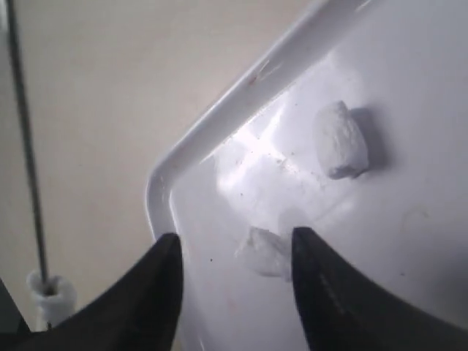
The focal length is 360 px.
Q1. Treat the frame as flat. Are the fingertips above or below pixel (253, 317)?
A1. above

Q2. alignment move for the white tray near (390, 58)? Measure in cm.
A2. 5.8 cm right and 6.2 cm up

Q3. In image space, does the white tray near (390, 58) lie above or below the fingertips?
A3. above

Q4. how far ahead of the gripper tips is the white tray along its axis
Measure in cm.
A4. 4.1 cm

